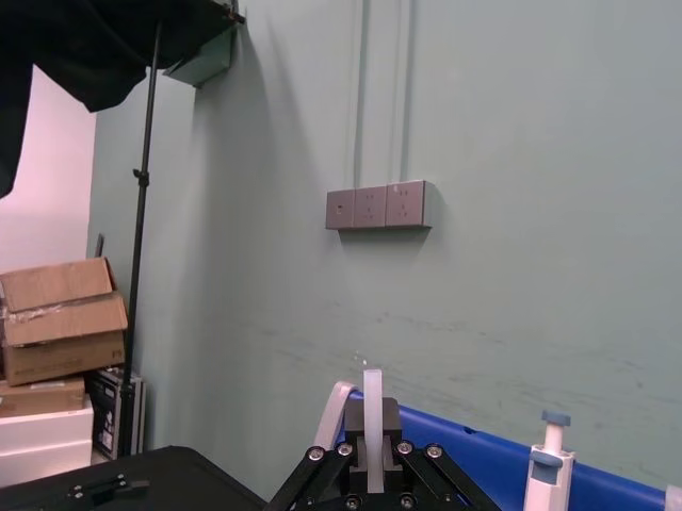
**Question:** For this image, determine the depth of pixel (279, 322). Answer in meters. Answer in JSON.
**Answer:** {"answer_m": 1.12}

**Question:** How far does the camera sit from pixel (564, 279)? Answer in meters. Answer in JSON.
**Answer:** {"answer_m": 0.64}

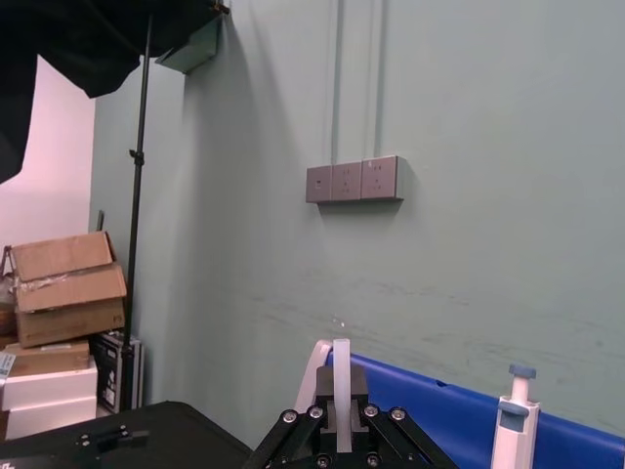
**Question:** For this image, determine the depth of pixel (160, 147). Answer in meters. Answer in JSON.
**Answer:** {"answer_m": 1.65}

**Question:** How far does the camera sit from pixel (216, 391)? Answer in meters. Answer in JSON.
**Answer:** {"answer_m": 1.29}

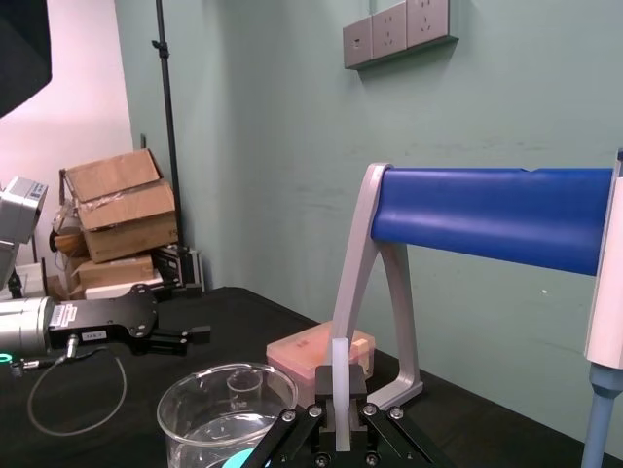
**Question:** For this image, determine the depth of pixel (415, 416). Answer in meters. Answer in JSON.
**Answer:** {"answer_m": 0.42}

**Question:** How far does the camera sit from pixel (79, 108)? Answer in meters. Answer in JSON.
**Answer:** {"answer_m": 2.23}

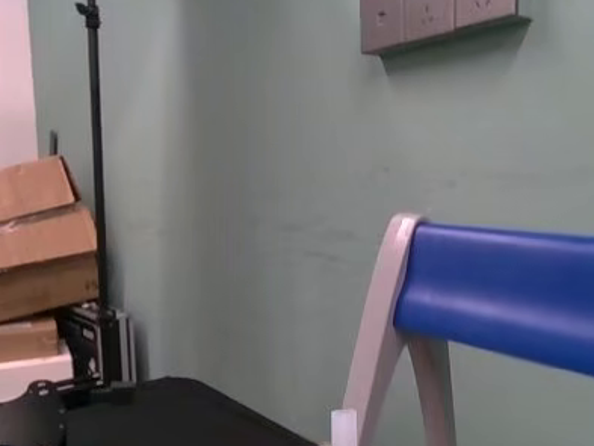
**Question:** For this image, determine the depth of pixel (319, 280). Answer in meters. Answer in JSON.
**Answer:** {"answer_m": 1.07}

**Question:** How far does the camera sit from pixel (343, 360)? Answer in meters. Answer in JSON.
**Answer:** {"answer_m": 1.03}

